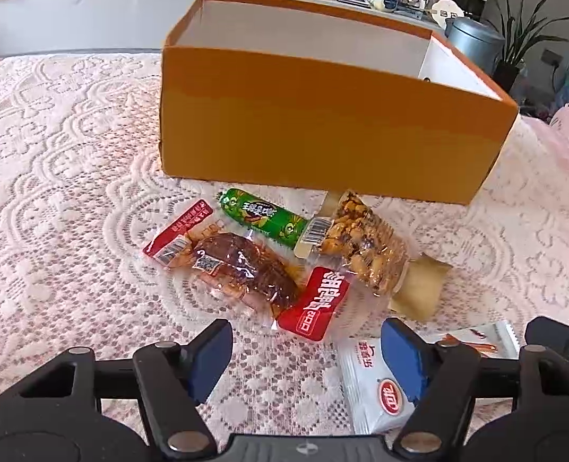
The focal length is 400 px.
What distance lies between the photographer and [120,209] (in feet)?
0.939

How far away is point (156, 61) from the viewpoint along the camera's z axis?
1.612ft

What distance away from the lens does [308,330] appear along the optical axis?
222 mm

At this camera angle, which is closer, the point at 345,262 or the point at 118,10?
the point at 345,262

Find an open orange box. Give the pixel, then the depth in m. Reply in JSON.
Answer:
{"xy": [326, 128], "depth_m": 0.295}

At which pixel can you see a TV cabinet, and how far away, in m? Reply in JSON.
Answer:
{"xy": [93, 6], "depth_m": 1.360}

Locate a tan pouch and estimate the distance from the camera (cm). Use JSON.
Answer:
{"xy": [422, 287], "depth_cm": 25.7}

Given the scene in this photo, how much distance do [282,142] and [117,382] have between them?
242 mm

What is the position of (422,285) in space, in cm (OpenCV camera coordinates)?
(9.5, 3.7, 25.8)

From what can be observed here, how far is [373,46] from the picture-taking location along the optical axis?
1.459 feet

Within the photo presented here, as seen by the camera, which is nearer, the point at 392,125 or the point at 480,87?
the point at 392,125

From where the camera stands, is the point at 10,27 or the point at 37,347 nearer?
the point at 37,347

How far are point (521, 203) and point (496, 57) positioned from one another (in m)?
1.422

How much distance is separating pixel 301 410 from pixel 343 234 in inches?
4.70

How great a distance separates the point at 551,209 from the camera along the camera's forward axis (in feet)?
1.302

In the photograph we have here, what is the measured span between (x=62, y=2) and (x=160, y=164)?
63.27 inches

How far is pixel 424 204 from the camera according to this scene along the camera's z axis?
0.353 meters

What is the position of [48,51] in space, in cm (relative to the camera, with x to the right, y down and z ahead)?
(-111.1, -83.0, 145.9)

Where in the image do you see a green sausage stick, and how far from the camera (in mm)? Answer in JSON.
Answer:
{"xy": [265, 218], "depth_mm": 277}

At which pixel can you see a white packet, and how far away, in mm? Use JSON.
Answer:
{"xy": [371, 388], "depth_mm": 205}

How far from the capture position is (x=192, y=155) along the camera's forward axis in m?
0.306

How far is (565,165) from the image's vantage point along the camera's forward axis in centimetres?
50.1
